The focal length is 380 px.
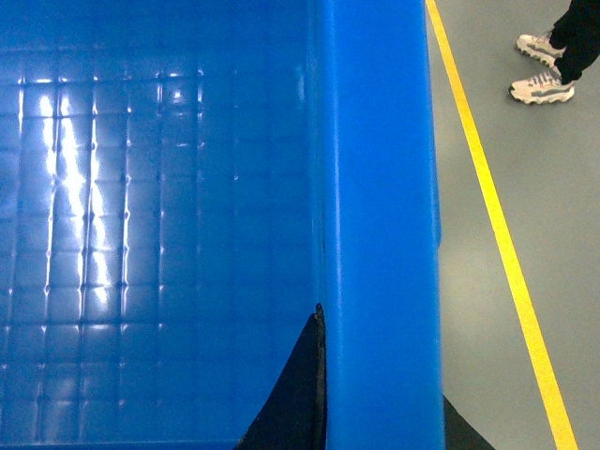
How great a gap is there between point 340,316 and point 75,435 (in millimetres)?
224

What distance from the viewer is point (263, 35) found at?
0.231 metres

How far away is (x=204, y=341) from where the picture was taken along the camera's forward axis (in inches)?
8.37

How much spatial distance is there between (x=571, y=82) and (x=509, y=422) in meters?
1.457

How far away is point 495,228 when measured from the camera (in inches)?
52.69

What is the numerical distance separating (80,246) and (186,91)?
0.114 meters

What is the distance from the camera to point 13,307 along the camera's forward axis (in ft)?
0.727

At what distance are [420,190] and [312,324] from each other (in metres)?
0.032

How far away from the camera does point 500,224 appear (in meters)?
1.345

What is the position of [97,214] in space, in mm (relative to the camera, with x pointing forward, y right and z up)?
(225, -126, 11)

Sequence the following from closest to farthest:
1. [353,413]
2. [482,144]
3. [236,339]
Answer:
[353,413] < [236,339] < [482,144]

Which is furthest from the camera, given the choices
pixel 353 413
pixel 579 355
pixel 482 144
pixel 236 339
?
pixel 482 144

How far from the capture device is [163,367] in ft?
0.695

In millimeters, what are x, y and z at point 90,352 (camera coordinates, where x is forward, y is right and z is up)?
(215, -125, -70)

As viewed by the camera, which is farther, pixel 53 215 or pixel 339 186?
pixel 53 215

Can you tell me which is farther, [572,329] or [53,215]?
[572,329]

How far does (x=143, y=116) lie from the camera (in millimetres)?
231

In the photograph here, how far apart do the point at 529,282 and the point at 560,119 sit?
848 millimetres

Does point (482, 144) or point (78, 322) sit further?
point (482, 144)

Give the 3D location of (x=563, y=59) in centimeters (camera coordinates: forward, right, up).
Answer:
(160.7, 111.7, 75.1)

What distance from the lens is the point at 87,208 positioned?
0.226 meters

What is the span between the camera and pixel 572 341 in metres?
1.116

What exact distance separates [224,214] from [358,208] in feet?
0.551
